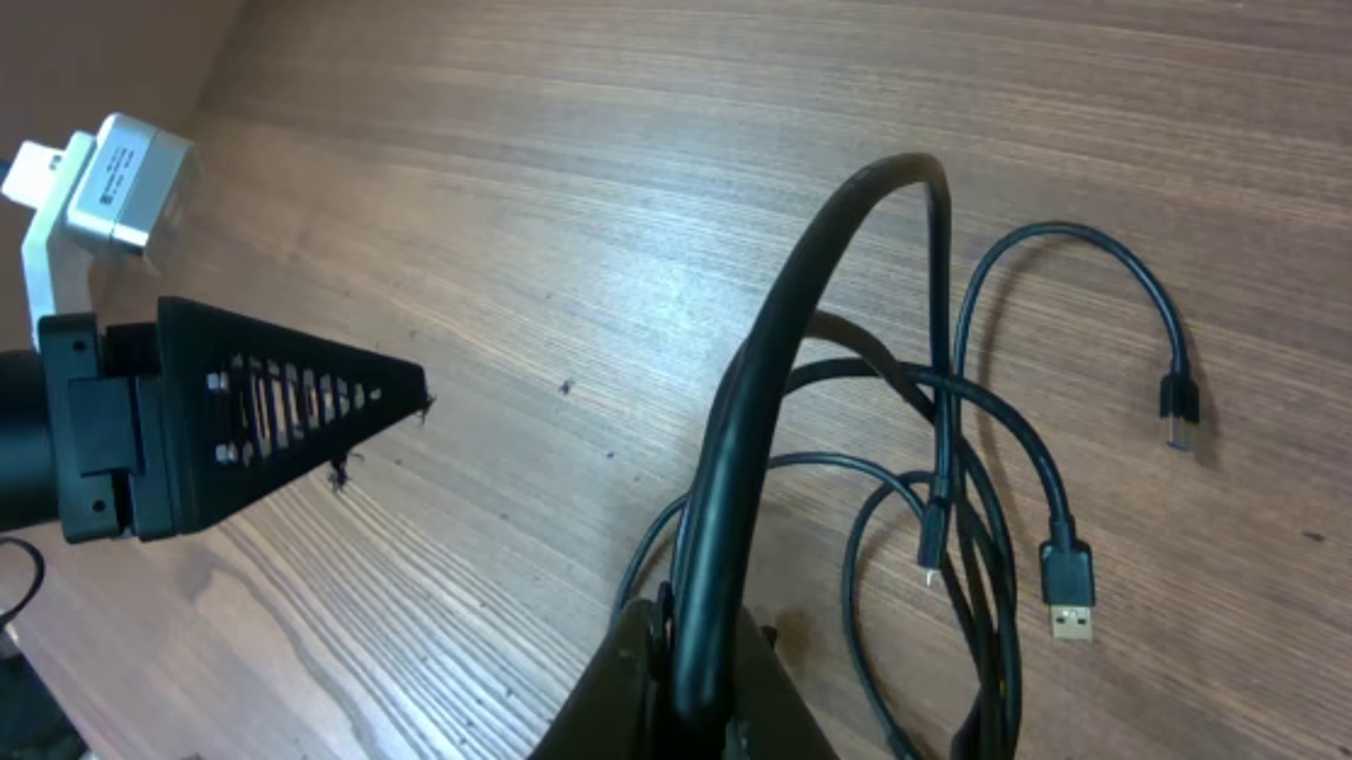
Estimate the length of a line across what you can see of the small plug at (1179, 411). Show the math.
Real span ≈ 3.2 cm
Edge pixels: (1179, 375), (1179, 450)
Span in the image = 450 - 375 = 75 px
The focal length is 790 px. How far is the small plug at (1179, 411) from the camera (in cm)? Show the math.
Depth = focal length * real span / span in the image = 790 * 3.2 / 75 = 33.7 cm
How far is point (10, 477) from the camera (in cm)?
22.4
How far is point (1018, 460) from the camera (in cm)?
36.1
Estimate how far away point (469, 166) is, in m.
0.581
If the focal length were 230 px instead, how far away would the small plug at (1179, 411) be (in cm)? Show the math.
Depth = focal length * real span / span in the image = 230 * 3.2 / 75 = 9.8 cm
